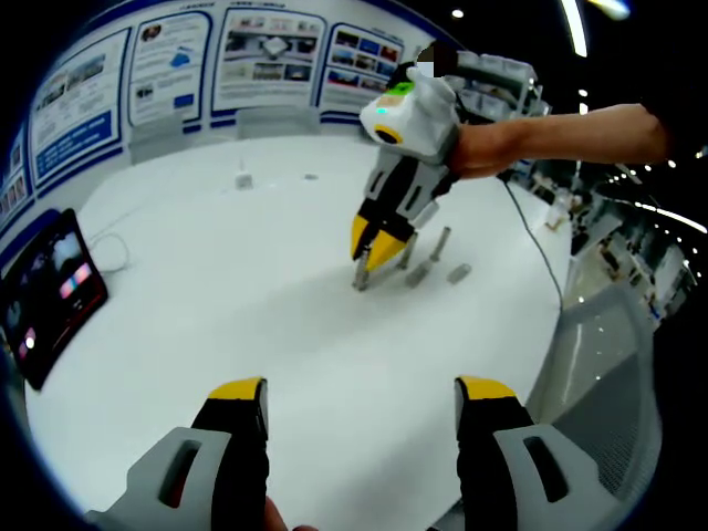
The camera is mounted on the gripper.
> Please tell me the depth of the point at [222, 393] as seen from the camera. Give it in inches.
3.0 inches
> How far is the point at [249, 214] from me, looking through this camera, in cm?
36.4 centimetres
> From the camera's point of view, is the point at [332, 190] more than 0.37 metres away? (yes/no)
yes
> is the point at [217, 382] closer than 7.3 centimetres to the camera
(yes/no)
no
